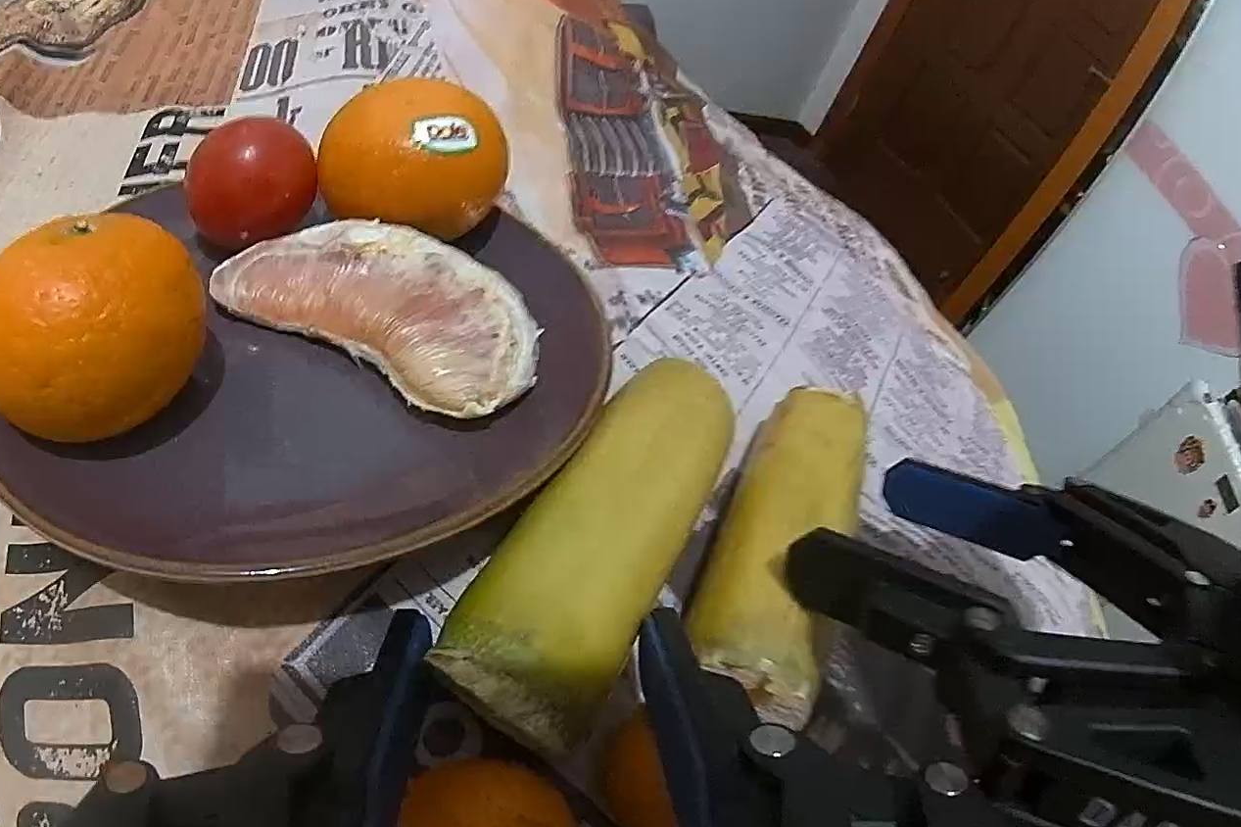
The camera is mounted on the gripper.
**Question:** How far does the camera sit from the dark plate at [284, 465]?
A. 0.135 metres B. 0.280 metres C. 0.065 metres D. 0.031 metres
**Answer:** A

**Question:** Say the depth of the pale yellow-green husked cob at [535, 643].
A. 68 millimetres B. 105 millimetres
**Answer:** B

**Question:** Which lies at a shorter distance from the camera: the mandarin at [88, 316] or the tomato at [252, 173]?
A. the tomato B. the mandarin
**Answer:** B

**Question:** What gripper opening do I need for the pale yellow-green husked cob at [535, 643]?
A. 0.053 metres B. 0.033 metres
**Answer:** B

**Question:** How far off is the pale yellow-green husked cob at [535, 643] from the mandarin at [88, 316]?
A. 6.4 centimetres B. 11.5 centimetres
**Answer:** B

